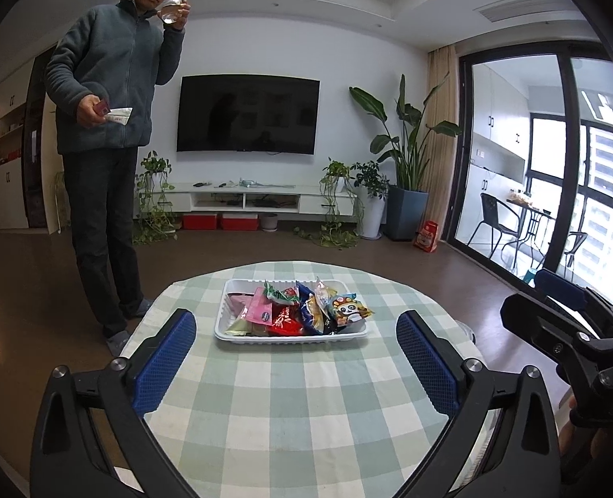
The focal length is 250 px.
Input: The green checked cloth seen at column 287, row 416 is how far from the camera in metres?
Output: 0.30
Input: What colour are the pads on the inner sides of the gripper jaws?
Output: Dark blue
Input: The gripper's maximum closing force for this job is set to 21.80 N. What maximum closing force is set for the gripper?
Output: The maximum closing force is set to 21.80 N.
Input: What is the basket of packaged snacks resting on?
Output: The basket is on a table covered with a checked cloth.
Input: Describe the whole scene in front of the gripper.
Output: A living room is seen past dark gripper jaws, with a cloth-covered table holding a white tray of colourful packets. A person stands on the left holding a glass up near their face, and a television hangs on the far wall above a low cabinet. Green plants stand near the cabinet, and glass sliding doors on the right open to an area with a small table and chairs.
